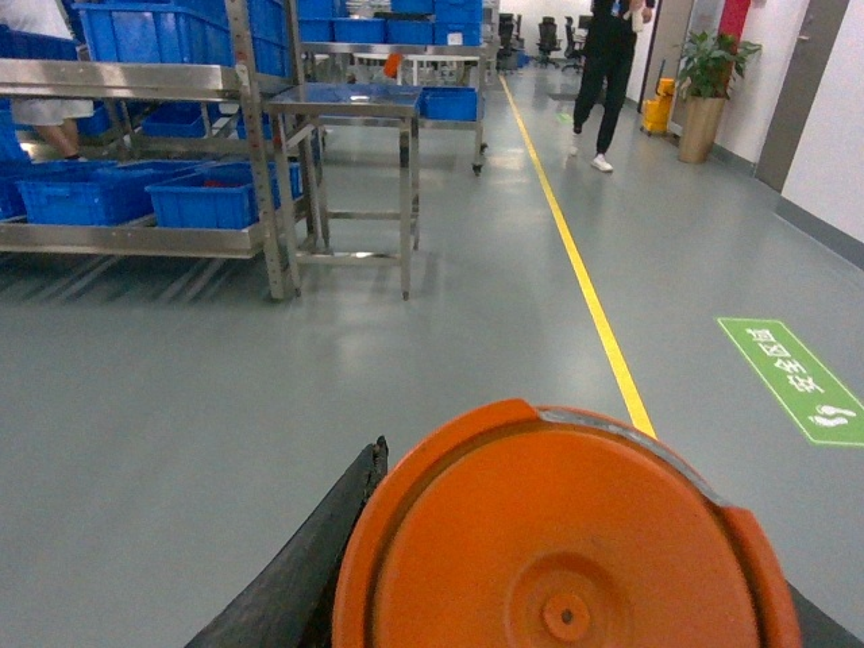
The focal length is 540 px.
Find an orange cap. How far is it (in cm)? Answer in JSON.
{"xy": [560, 540], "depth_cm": 6.8}
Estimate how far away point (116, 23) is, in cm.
166.7
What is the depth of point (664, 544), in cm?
6.7
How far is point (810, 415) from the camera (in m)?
1.750
